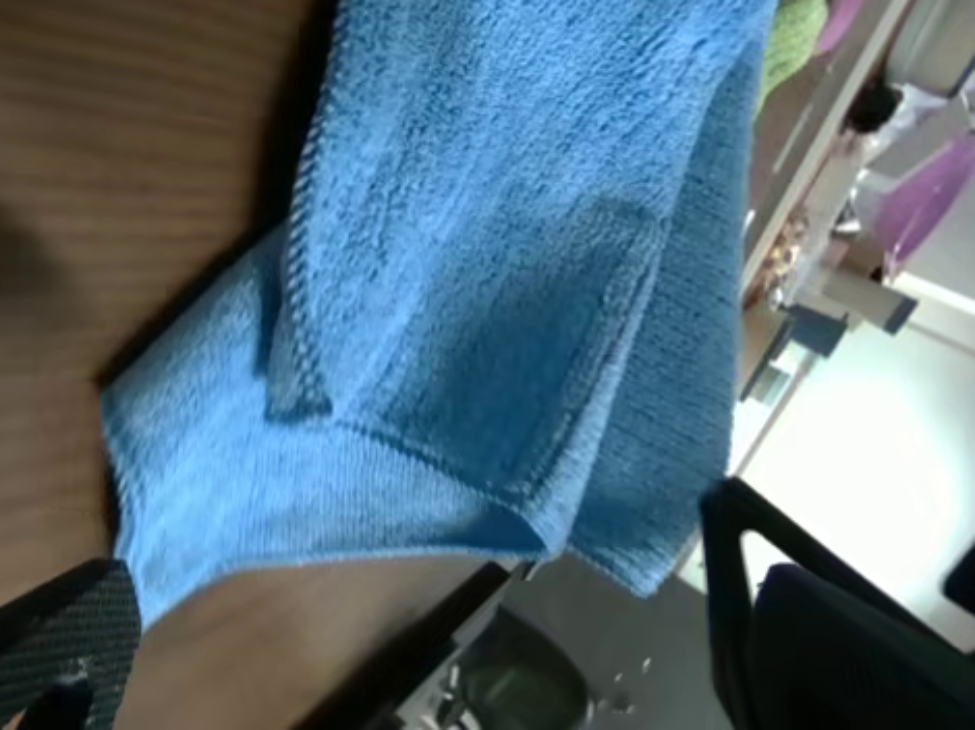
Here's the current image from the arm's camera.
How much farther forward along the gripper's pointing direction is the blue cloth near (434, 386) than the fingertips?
9.9 cm.
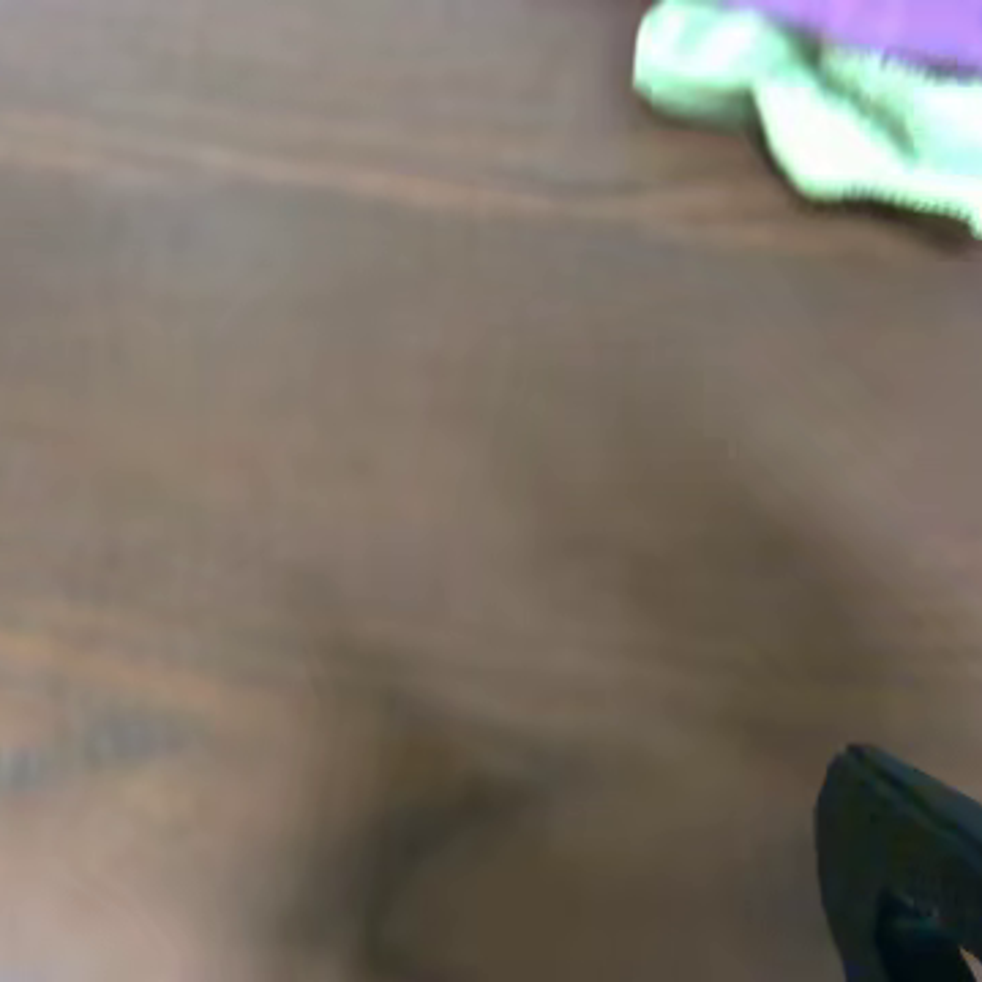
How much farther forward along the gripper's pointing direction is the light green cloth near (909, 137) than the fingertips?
22.8 cm.
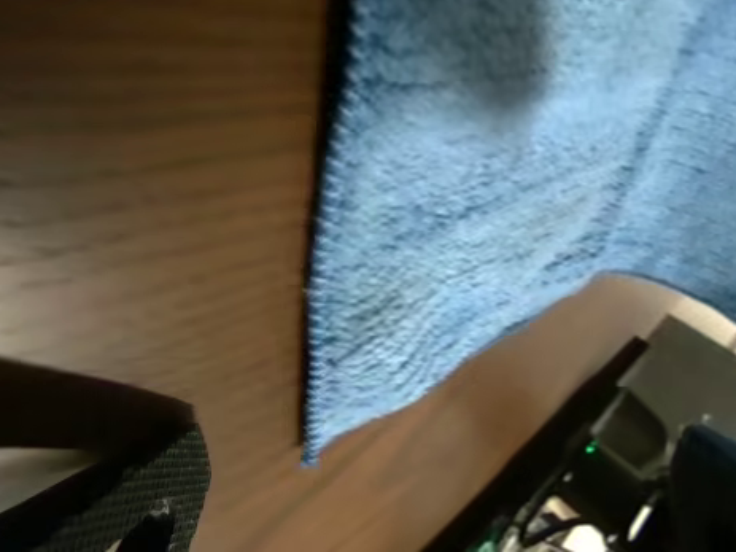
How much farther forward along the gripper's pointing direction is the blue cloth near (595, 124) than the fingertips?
8.7 cm.
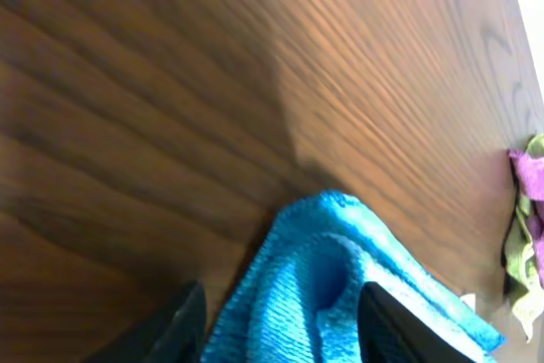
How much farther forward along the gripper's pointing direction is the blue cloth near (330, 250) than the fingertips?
2.3 cm.
